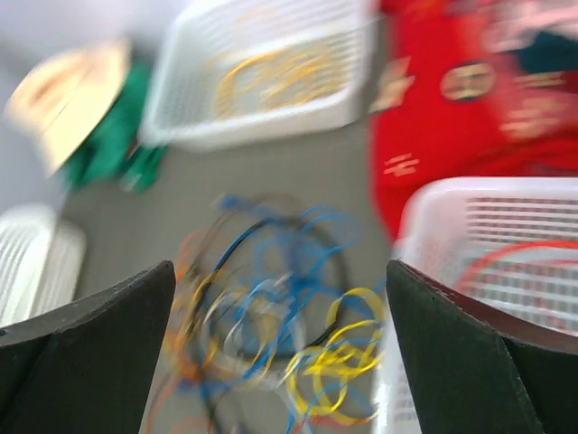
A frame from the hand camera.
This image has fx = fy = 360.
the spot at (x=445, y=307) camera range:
9.5 centimeters.
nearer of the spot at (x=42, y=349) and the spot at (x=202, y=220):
The spot at (x=42, y=349).
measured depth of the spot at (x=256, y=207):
53.5 centimeters.
